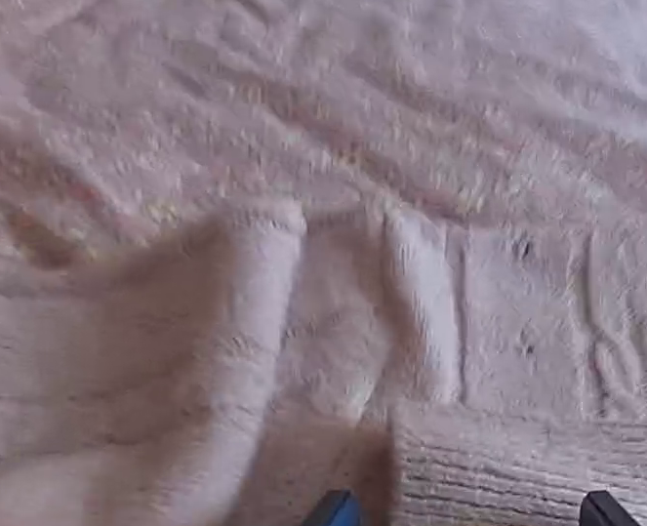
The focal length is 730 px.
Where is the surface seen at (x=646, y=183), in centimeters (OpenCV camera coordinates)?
(15.6, -4.1, 32.8)

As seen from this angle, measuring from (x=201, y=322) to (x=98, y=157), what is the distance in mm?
133

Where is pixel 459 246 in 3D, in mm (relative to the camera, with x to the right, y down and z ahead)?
(50, -6, 264)

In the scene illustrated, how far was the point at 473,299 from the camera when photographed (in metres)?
0.243

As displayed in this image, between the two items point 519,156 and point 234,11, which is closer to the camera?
point 519,156

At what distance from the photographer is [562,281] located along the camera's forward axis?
256mm

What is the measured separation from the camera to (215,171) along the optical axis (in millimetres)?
302

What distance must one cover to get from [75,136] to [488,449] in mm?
226

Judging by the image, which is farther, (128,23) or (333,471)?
(128,23)

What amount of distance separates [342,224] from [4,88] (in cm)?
21.4

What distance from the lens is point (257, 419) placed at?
176mm

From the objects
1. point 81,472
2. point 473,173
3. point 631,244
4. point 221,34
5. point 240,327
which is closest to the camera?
point 81,472

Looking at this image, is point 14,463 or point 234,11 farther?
point 234,11

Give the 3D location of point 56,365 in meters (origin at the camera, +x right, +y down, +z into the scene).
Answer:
(-0.082, 0.029, 0.207)

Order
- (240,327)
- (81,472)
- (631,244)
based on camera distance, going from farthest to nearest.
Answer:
(631,244)
(240,327)
(81,472)

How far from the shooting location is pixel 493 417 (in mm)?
180

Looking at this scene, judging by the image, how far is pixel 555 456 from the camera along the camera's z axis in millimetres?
171

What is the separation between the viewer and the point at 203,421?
169 millimetres

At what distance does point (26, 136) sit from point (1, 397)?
0.138 metres

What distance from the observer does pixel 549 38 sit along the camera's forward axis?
0.485 metres

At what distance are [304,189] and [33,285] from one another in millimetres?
118

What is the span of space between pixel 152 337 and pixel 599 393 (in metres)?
0.138

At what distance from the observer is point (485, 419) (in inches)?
7.03
